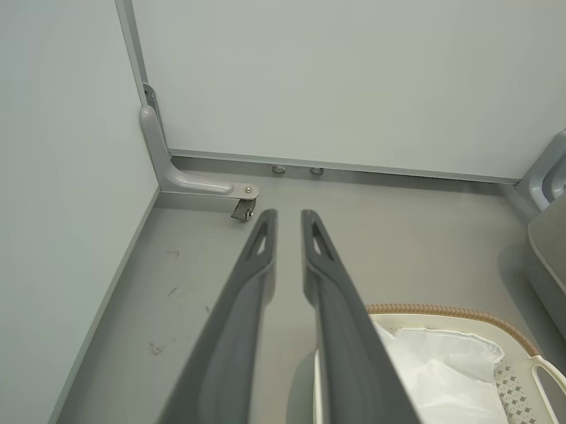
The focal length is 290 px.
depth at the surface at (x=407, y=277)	24 inches
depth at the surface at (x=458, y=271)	25 inches
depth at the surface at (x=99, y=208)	15 inches
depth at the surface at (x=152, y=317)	20 inches
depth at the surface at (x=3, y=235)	9 inches
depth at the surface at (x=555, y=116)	24 inches
